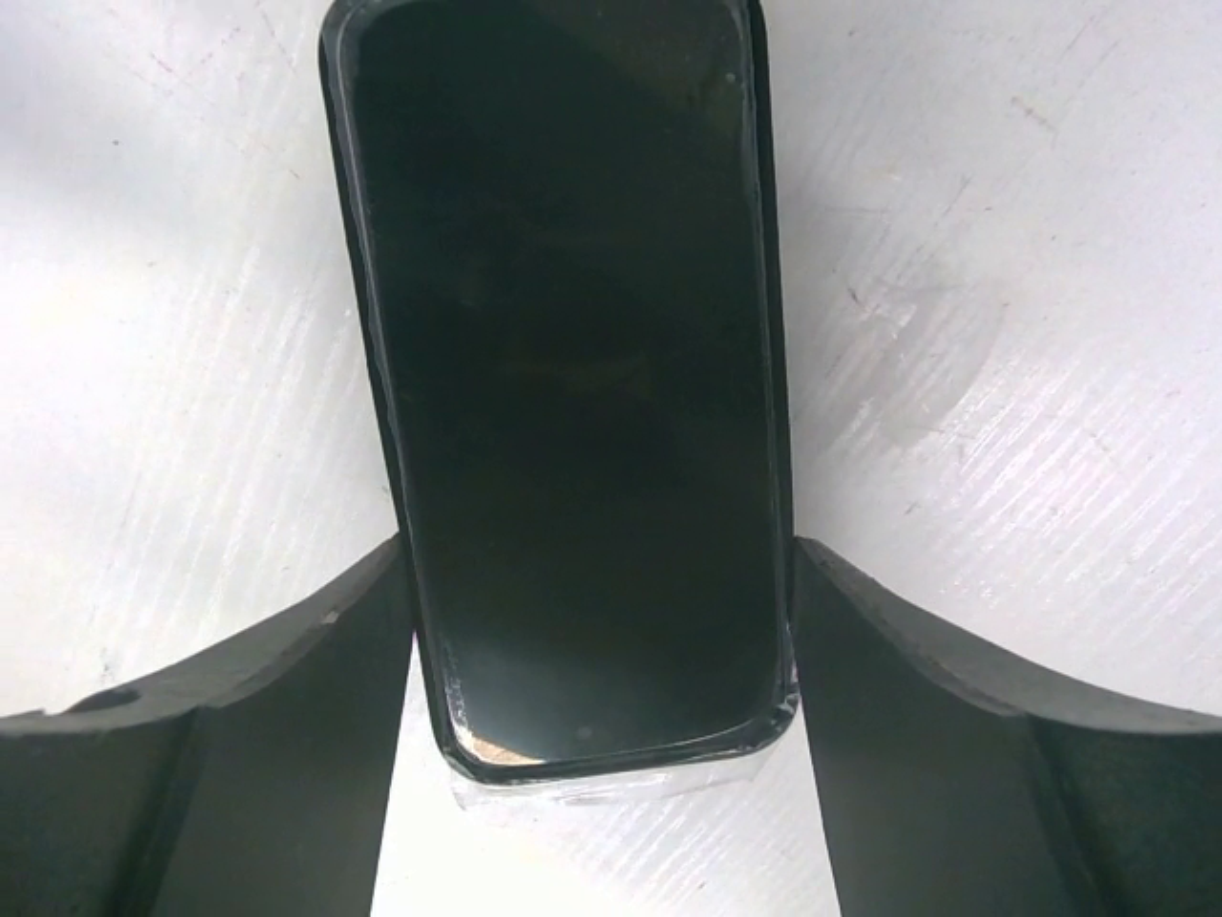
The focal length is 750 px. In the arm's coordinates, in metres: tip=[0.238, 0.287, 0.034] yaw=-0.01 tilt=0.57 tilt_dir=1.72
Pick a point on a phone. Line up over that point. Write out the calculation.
Phone: pixel (554, 163)
Spot straight below the gripper: (606, 556)
Error right in the image ≈ -0.007 m
Error up in the image ≈ 0.073 m
Image right, in the arm's axes = (cos(yaw), sin(yaw)) = (cos(-0.01), sin(-0.01)) = (1.000, -0.010)
Image up, in the arm's axes = (-sin(yaw), cos(yaw)) = (0.010, 1.000)
Move = error right × image right + error up × image up = -0.007 × (1.000, -0.010) + 0.073 × (0.010, 1.000) = (-0.006, 0.073) m
Target = tip + move = (0.238, 0.287) + (-0.006, 0.073) = (0.232, 0.360) m
Length of the move = √((-0.006)² + 0.073²) = 0.073 m
Lined up already (within 0.02 m)? 0.073 ≥ 0.02, so no
